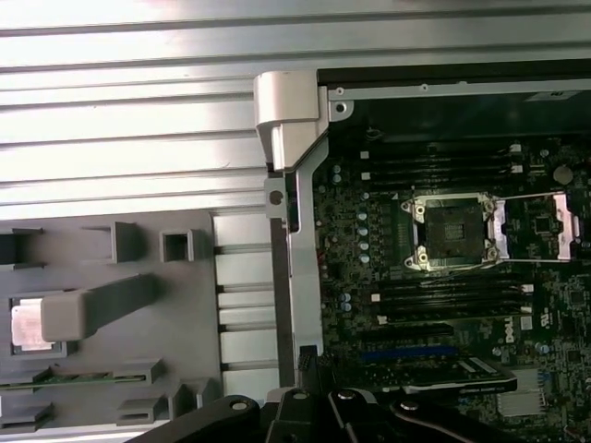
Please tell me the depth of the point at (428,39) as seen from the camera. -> Close to 0.385 m.
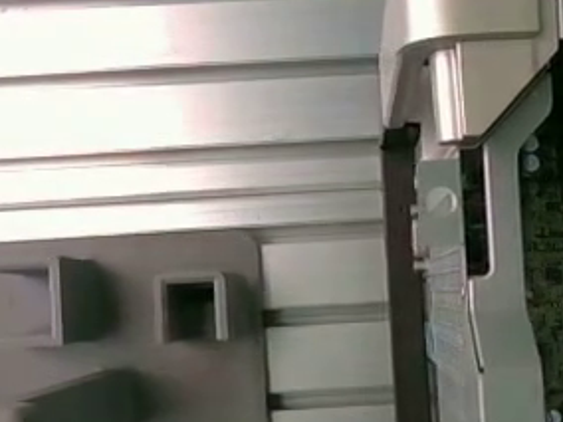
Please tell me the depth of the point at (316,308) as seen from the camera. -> Close to 0.375 m.
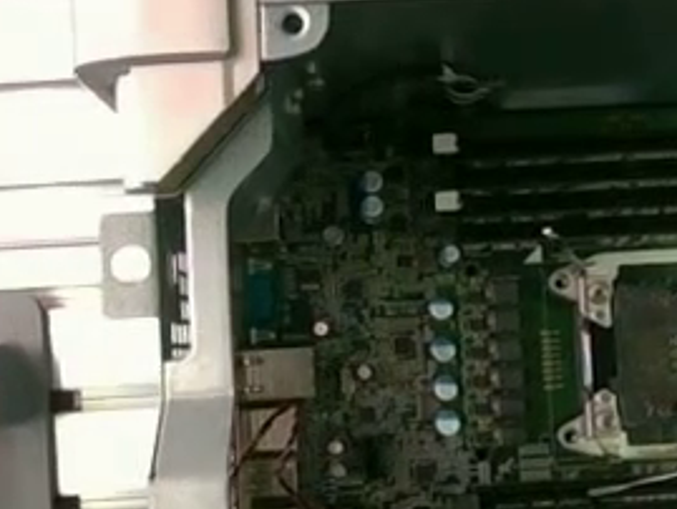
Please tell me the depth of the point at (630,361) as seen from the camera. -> Close to 0.354 m.
